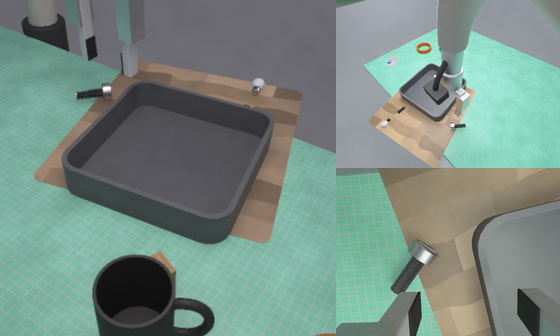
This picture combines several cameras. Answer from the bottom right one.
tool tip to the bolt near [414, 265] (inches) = 3.3
